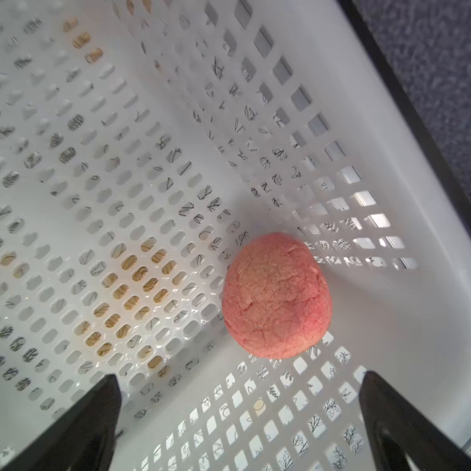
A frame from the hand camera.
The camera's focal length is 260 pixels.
Q1. In the direction the gripper is pointing, how far off is the white basket at column 2, row 224? (Unit: meters)
A1. 0.079m

Q2. Up or down in my own frame, to aim at the white basket at column 2, row 224?
A2. Up

Q3. Test item: indicate whether the white basket at column 2, row 224 is located left or right of the gripper.
A3. Left

